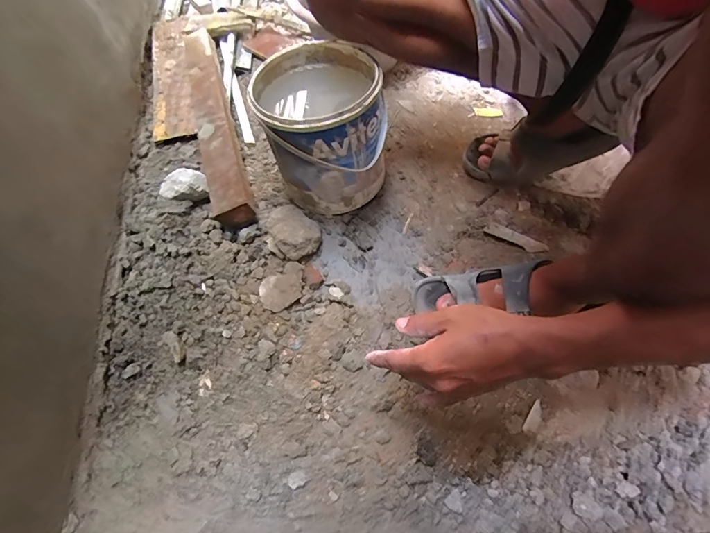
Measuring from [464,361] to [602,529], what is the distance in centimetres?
30.6

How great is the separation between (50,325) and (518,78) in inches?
25.09

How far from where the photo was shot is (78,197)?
1.762ft

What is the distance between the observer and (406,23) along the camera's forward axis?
18.95 inches

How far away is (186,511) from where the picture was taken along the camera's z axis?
0.460m

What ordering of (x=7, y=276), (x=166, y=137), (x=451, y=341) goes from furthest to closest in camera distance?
(x=166, y=137) → (x=7, y=276) → (x=451, y=341)

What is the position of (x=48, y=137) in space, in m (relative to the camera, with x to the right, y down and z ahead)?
(-0.402, -0.169, 0.515)

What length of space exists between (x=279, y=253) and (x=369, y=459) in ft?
1.052

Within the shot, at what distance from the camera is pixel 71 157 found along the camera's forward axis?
1.802 ft

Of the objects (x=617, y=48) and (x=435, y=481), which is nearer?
(x=617, y=48)

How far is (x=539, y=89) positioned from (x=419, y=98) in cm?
31.4

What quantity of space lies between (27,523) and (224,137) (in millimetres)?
568

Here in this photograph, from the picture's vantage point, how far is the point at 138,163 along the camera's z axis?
720mm

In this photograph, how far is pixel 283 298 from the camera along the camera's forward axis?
56.7cm

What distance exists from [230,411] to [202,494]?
9.6cm

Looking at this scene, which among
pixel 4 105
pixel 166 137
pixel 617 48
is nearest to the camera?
pixel 617 48

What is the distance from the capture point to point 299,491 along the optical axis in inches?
18.62

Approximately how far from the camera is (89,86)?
24.67 inches

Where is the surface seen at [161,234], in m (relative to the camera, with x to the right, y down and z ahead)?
(-0.310, -0.052, 0.630)

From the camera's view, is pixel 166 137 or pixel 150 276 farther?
pixel 166 137

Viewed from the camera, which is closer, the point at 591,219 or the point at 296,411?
the point at 296,411

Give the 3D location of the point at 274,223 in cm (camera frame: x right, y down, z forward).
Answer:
(-12.1, -6.5, 59.6)

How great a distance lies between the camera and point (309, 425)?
0.508 metres
